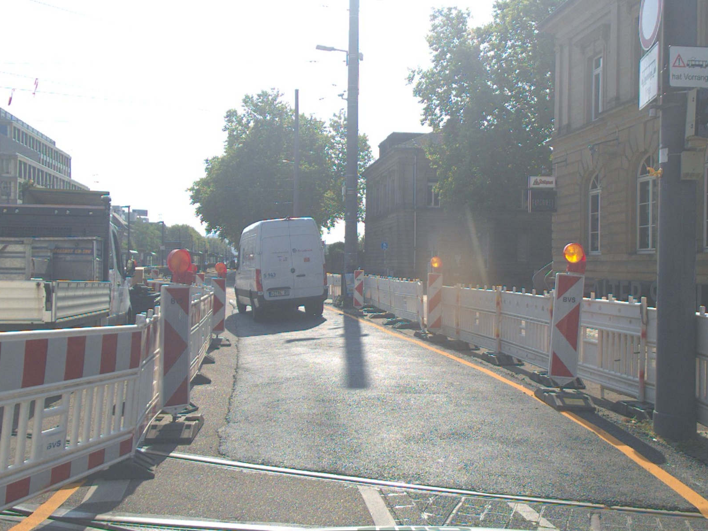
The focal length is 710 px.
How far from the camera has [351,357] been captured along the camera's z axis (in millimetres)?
10849

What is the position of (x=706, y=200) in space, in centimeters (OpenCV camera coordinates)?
(890, -157, 1775)

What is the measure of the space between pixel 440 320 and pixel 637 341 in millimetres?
6758

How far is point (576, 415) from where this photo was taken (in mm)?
6974

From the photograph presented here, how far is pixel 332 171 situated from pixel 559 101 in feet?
144

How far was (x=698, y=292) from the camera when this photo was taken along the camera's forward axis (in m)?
16.9

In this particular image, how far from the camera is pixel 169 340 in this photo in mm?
6388

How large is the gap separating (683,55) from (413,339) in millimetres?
8079

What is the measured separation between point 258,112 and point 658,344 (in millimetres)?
69758

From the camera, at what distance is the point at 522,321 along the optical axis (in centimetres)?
1030

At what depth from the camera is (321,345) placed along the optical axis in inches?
520

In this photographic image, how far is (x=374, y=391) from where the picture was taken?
7980mm

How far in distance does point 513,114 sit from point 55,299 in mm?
38643

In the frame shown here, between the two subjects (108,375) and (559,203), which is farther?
(559,203)

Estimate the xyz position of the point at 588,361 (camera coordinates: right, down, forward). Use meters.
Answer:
(2.75, 1.07, 8.29)

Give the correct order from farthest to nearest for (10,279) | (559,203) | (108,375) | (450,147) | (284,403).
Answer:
(450,147) > (559,203) > (10,279) > (284,403) > (108,375)

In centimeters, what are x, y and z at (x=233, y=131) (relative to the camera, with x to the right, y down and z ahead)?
(-1234, -1309, 7348)

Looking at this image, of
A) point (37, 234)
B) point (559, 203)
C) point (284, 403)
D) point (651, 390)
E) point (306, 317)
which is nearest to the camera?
point (651, 390)

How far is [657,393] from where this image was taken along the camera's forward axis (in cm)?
656

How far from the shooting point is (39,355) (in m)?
4.00

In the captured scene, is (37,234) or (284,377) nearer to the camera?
(284,377)

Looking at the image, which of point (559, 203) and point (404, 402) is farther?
point (559, 203)

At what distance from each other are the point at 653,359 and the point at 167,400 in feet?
15.1
